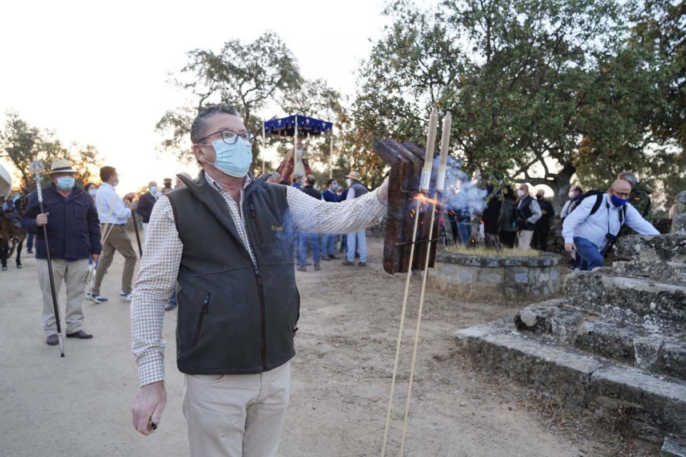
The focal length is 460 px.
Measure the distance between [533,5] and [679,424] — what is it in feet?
26.7

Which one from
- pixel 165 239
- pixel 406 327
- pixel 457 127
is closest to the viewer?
pixel 165 239

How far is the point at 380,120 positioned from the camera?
9.53m

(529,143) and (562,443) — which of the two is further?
(529,143)

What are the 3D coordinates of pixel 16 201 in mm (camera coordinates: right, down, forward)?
(-9941, -828, 13984)

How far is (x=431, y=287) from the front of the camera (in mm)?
8875

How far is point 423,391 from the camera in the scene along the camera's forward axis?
429cm

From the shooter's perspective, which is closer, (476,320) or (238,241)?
(238,241)

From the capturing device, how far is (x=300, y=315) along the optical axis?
7.10 meters

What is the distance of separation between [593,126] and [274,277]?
10.4 metres

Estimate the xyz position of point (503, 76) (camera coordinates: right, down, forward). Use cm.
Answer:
(328, -310, 938)

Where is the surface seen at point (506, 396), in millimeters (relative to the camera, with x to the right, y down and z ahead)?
(1474, 1510, 4129)

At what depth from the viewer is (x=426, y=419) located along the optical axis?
12.3 feet

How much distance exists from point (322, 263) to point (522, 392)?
8.47 m

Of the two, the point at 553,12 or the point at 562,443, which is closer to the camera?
the point at 562,443

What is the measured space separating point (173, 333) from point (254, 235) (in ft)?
15.6

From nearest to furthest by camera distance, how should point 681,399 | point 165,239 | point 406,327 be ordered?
1. point 165,239
2. point 681,399
3. point 406,327

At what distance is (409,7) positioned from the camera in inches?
380

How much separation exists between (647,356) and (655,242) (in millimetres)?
1470

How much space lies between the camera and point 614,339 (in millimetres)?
4043

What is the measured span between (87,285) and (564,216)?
10.8 metres

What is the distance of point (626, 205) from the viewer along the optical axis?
5980 mm

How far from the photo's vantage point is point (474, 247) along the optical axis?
371 inches
